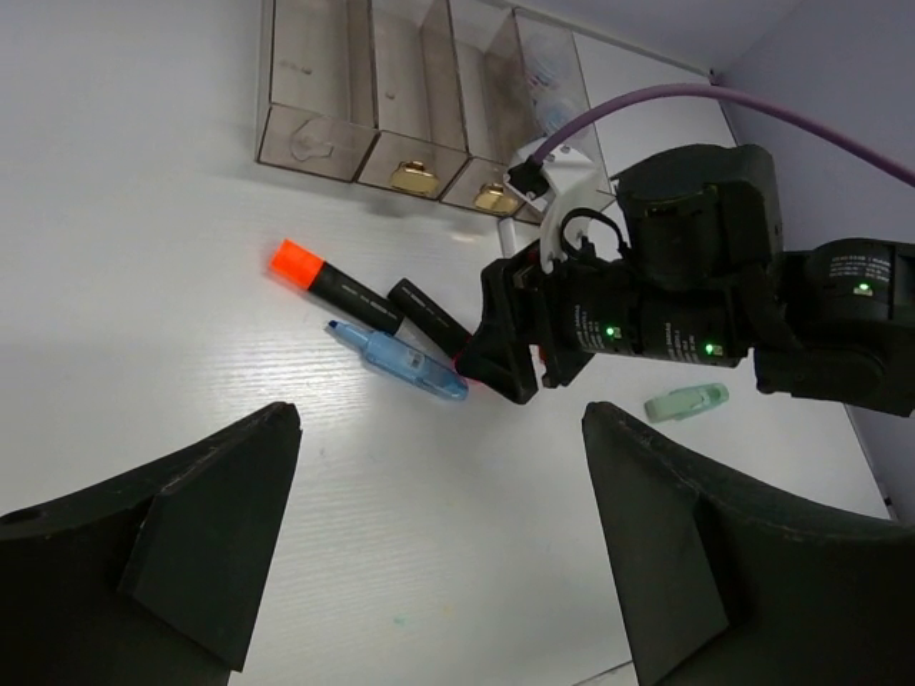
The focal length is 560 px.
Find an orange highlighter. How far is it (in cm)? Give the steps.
Position in the image: (293, 263)
Edge pixels: (276, 252), (400, 326)
Size in pixels = √((400 − 276)² + (326 − 252)²) = 144 px
True size ≈ 10.4 cm
Distance from the camera = focal length × true size ÷ size in pixels = 560 × 10.4 ÷ 144 = 40.4 cm
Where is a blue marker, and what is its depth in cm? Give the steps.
Position in the image: (382, 350)
Edge pixels: (329, 324), (467, 393)
Size in pixels = √((467 − 329)² + (393 − 324)²) = 154 px
True size ≈ 11.8 cm
Distance from the camera = focal length × true size ÷ size in pixels = 560 × 11.8 ÷ 154 = 42.9 cm
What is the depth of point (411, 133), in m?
0.520
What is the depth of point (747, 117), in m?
0.870
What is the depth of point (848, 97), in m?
0.746
